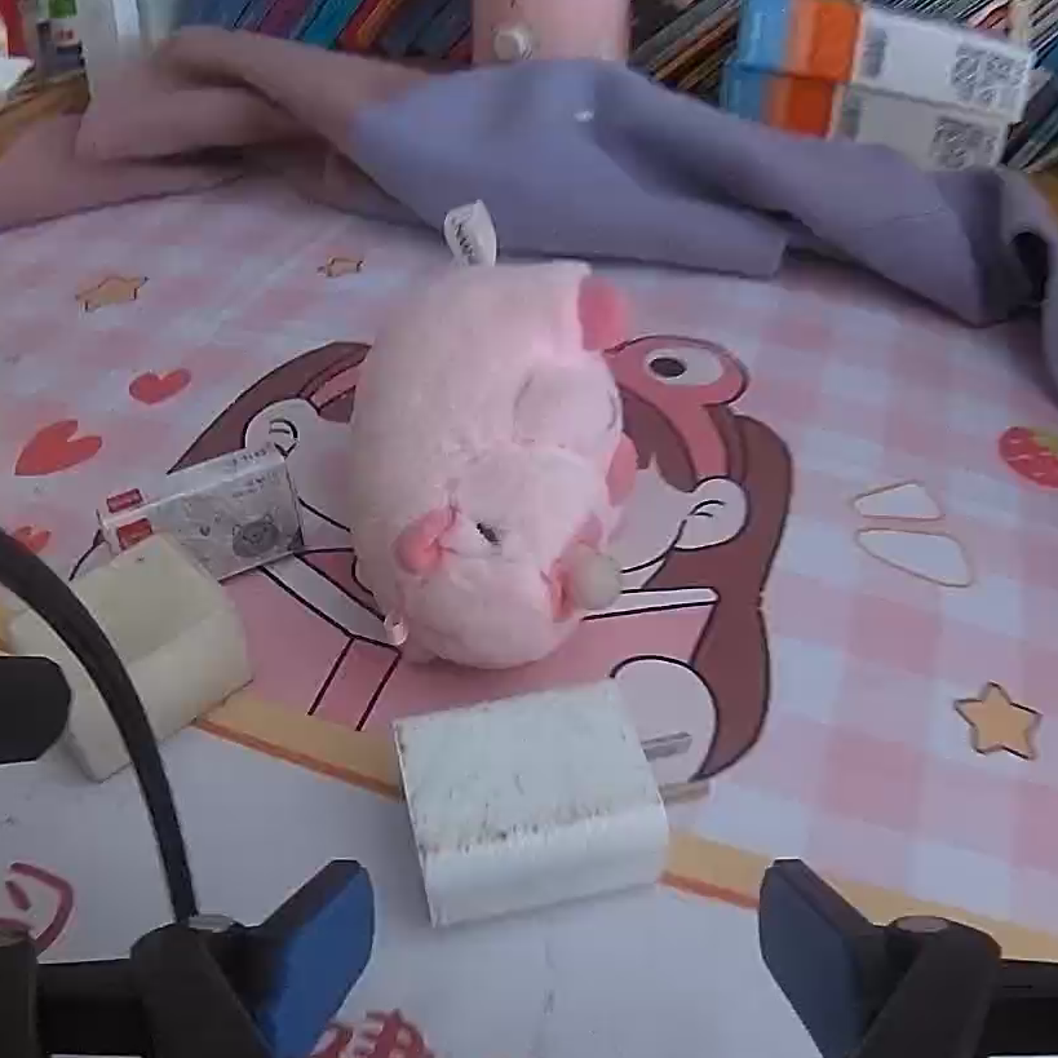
Q1. Jaw opening for the white block near [532, 796]? Roughly is fine. Use a full sentence.
A1. To fit around the white block near [532, 796], the fingers should spread 2 inches.

Q2. For the pink-purple cloth near [591, 160] and the white block near [532, 796], which is farther from the camera? Use a full sentence.
A2. Of the pink-purple cloth near [591, 160] and the white block near [532, 796], the camera is farther from the pink-purple cloth.

